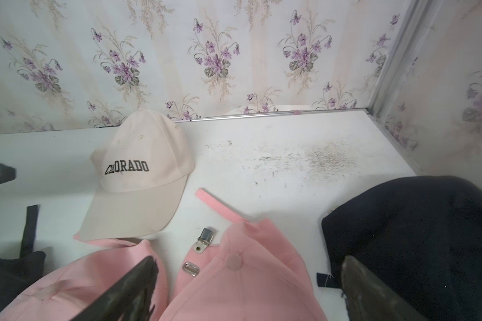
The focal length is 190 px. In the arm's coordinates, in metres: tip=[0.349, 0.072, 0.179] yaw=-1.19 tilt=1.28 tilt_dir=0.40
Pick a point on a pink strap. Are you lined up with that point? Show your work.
Pink strap: pixel (217, 207)
Where the gripper would land if lowered vertically: (254, 313)
Gap right in the picture ~ -0.063 m
Gap up in the picture ~ 0.147 m
Picture right, in the arm's axes = (cos(yaw), sin(yaw)) = (cos(-1.19), sin(-1.19)) = (0.372, -0.928)
Picture up, in the arm's axes = (-sin(yaw), cos(yaw)) = (0.928, 0.372)
Move = gap right * picture right + gap up * picture up = -0.063 * (0.372, -0.928) + 0.147 * (0.928, 0.372) = (0.113, 0.113) m
New position = tip + move = (0.349, 0.072) + (0.113, 0.113) = (0.462, 0.185) m
Distance to move = sqrt(0.113**2 + 0.113**2) = 0.160 m
Lined up (within 0.02 m)? 0.160 >= 0.02, so no
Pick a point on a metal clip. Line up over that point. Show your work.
Metal clip: pixel (206, 236)
Where the gripper would land if lowered vertically: (254, 313)
Gap right in the picture ~ -0.074 m
Gap up in the picture ~ 0.098 m
Picture right, in the arm's axes = (cos(yaw), sin(yaw)) = (cos(-1.19), sin(-1.19)) = (0.372, -0.928)
Picture up, in the arm's axes = (-sin(yaw), cos(yaw)) = (0.928, 0.372)
Move = gap right * picture right + gap up * picture up = -0.074 * (0.372, -0.928) + 0.098 * (0.928, 0.372) = (0.063, 0.105) m
New position = tip + move = (0.349, 0.072) + (0.063, 0.105) = (0.412, 0.177) m
Distance to move = sqrt(0.063**2 + 0.105**2) = 0.122 m
Lined up before moving (within 0.02 m)? 0.122 >= 0.02, so no
